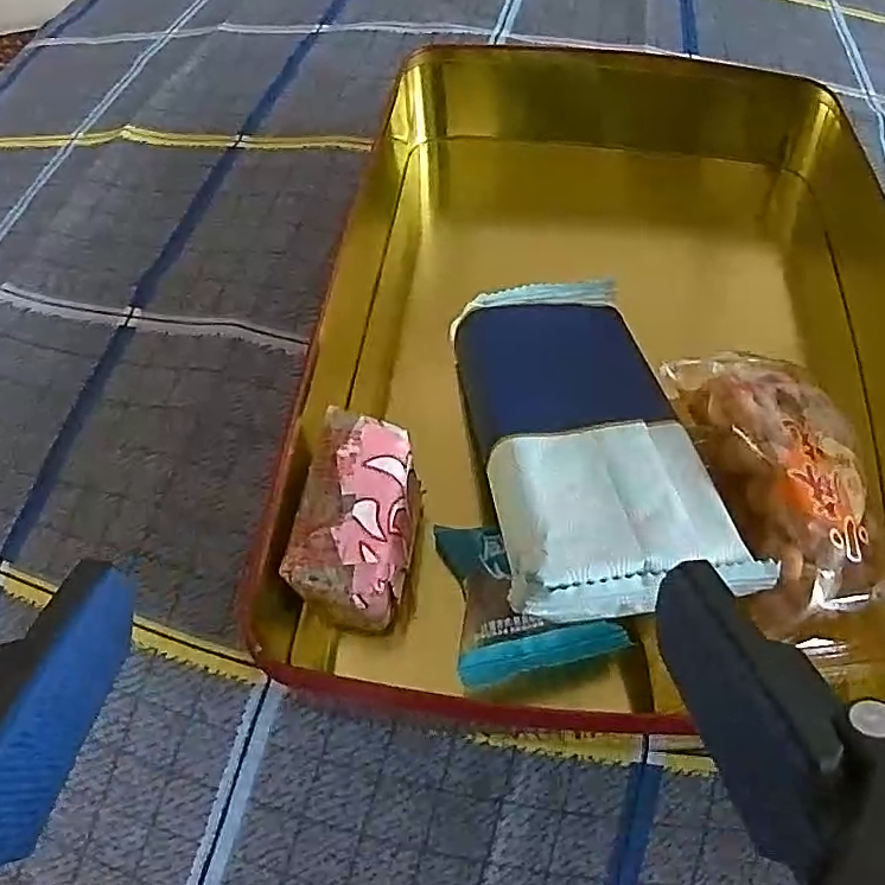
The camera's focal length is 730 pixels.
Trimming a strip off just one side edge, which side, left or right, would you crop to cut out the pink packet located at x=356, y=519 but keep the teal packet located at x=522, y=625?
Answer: Left.
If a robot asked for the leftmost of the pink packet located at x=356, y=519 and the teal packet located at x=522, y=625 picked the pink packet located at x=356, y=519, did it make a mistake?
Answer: No.
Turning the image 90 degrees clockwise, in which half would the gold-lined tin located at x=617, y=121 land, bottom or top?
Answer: Bottom.
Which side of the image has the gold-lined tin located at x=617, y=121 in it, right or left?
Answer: Right.
